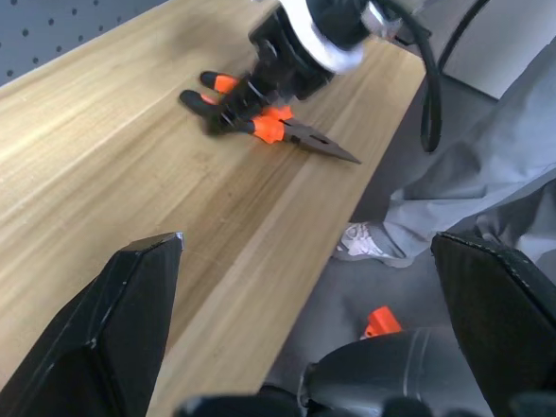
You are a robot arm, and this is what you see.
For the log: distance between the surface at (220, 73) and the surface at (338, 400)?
About 34 cm
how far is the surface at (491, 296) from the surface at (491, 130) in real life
About 76 cm
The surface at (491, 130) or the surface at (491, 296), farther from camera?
The surface at (491, 130)
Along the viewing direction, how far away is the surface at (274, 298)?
About 24 cm
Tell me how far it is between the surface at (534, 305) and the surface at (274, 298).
About 19 cm
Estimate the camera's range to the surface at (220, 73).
About 34 cm
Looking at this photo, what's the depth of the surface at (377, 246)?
About 100 cm
